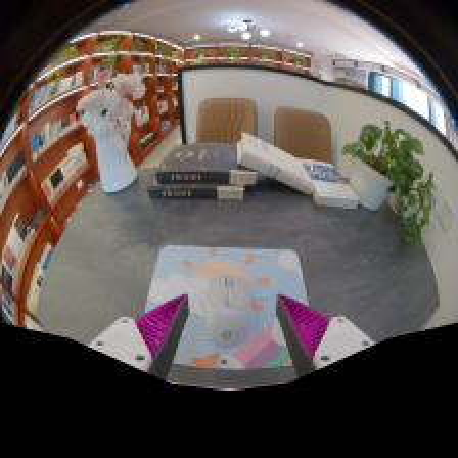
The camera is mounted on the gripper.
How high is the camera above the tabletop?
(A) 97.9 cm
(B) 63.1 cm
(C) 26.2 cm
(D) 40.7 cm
(C) 26.2 cm

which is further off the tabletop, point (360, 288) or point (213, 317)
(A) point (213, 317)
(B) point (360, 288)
(A) point (213, 317)

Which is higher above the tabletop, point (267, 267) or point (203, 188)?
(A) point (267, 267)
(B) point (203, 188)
(B) point (203, 188)

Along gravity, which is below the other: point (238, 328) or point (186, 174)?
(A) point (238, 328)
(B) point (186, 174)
(A) point (238, 328)

